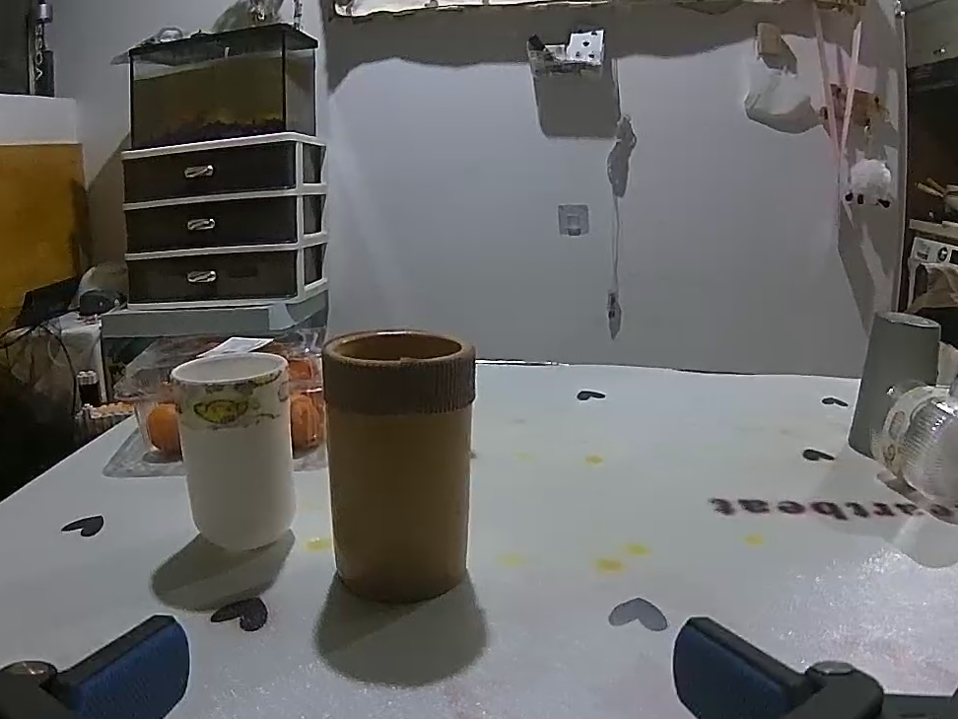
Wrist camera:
To push the white cup @ (233,401) away from the tan cylindrical cup @ (396,393), should I put my hand on the left or right side of the white cup @ (233,401), as seen from the camera? Format: JSON

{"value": "right"}

From the camera's viewpoint, on which side of the tan cylindrical cup @ (396,393) is the white cup @ (233,401) not located: right or left? Format: JSON

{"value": "right"}

